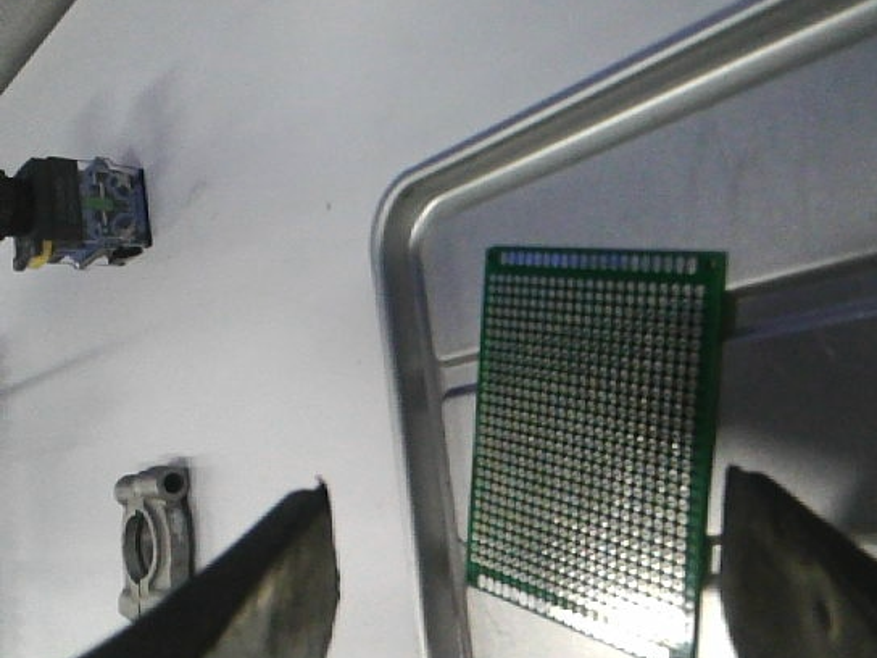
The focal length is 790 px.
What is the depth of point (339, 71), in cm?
22.7
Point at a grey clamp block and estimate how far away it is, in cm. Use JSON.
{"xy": [155, 518], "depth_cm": 27.9}
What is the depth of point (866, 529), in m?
0.13
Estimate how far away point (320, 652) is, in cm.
10.7
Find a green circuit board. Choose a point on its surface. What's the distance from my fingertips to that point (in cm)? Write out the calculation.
Where the fingertips would meet: pixel (531, 541), depth ≈ 11.7 cm
Green circuit board: pixel (600, 341), depth ≈ 16.2 cm
Forward = object depth - fingertip depth = 16.2 - 11.7 = 4.5 cm
Right of the fingertips ≈ 1.5 cm
Down from the fingertips ≈ -2.8 cm
Distance = √(forward² + right² + down²) = √(4.5² + 1.5² + (-2.8)²) = 5.5 cm
